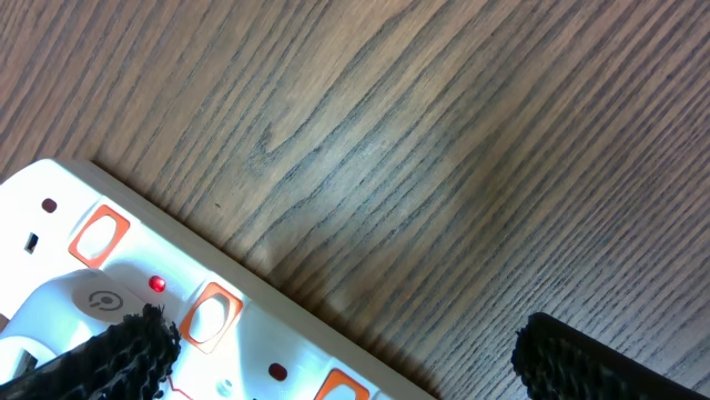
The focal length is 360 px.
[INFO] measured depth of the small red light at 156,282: 5 in
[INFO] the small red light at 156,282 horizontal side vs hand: Left
